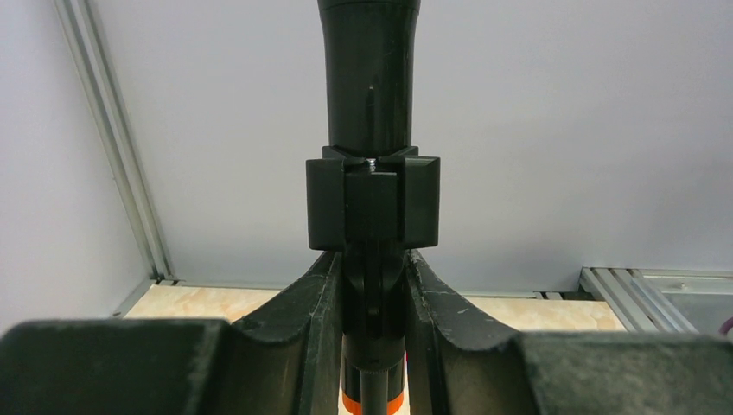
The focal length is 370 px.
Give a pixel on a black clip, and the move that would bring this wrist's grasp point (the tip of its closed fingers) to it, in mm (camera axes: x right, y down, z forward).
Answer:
(372, 203), offset (0, -20, -44)

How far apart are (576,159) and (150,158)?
2.111 feet

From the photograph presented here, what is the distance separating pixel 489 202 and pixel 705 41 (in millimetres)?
334

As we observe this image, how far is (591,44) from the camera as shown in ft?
1.562

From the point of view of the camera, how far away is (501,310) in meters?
0.541

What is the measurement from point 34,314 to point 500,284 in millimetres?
655

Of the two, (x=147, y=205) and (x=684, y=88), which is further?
(x=147, y=205)

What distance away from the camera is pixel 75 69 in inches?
19.25

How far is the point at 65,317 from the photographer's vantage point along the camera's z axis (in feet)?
1.565

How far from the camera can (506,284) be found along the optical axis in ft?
2.118

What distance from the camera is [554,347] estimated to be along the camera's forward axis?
3.2cm

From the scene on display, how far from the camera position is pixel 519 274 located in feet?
2.088

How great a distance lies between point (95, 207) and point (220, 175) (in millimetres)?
174

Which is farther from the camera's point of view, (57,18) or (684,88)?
(684,88)

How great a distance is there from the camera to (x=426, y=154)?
552 mm

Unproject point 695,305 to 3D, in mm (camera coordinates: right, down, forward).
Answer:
(495, 150, 566)

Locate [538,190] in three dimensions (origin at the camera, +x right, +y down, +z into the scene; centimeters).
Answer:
(25.3, -2.6, 57.0)

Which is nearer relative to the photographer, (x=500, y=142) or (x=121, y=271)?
(x=500, y=142)
